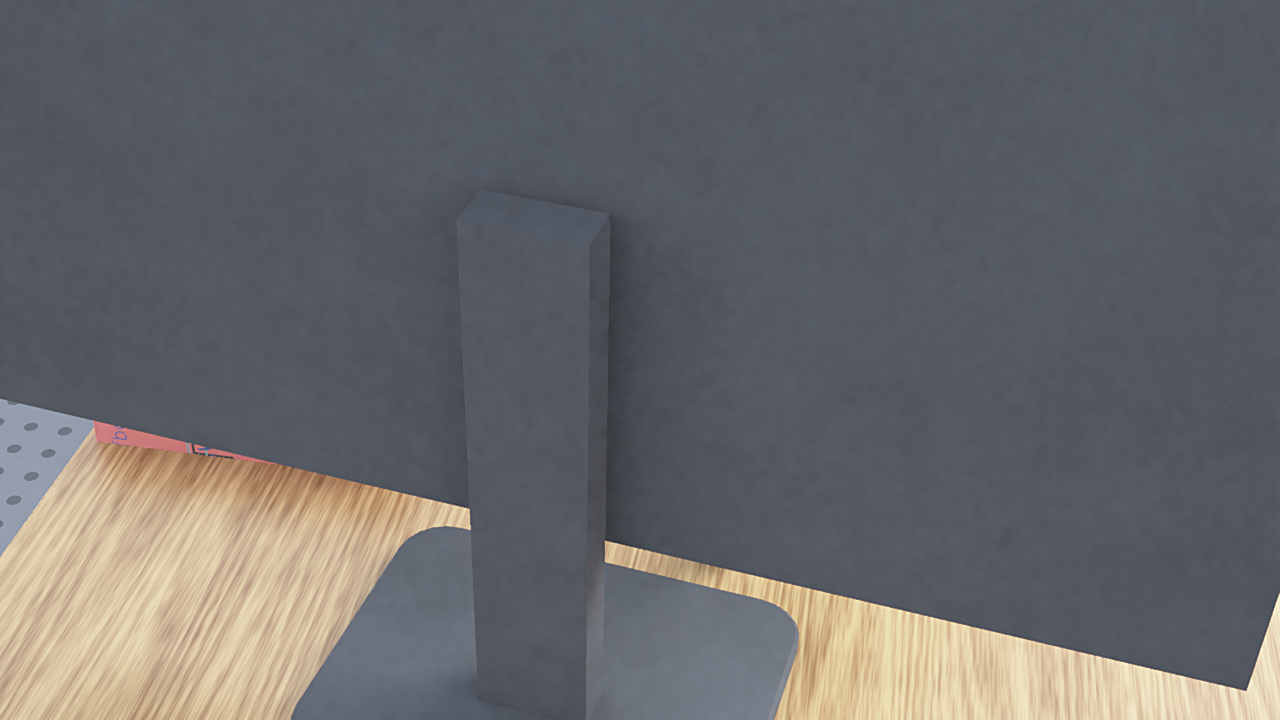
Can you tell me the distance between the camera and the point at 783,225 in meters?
0.64

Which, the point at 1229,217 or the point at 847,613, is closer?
the point at 1229,217

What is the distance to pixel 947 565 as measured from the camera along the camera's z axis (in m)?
0.71

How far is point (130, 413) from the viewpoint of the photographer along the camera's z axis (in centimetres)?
81.4

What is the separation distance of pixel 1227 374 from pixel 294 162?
0.38m

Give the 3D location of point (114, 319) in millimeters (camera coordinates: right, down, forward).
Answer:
(-245, -19, 782)

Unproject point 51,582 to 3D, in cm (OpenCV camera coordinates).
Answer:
(-31.0, 11.7, 88.5)

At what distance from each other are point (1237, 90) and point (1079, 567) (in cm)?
21.9

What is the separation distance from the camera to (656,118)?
633 mm

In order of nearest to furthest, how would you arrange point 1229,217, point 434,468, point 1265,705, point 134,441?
point 1229,217, point 434,468, point 1265,705, point 134,441

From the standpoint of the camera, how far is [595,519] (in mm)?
736

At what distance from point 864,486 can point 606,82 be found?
0.20 meters

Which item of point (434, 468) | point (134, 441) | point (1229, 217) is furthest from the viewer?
point (134, 441)

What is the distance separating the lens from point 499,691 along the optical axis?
0.80 metres

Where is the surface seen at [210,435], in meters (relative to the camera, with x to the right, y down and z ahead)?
(-0.206, 0.036, 0.806)

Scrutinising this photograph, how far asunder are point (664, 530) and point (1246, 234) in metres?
0.28

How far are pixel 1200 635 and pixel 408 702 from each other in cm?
36.6

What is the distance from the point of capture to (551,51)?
631 millimetres

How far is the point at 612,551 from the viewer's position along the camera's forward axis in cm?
91.6

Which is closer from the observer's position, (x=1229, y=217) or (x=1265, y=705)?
(x=1229, y=217)

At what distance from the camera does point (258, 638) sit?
2.808ft

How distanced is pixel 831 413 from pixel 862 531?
0.06 m
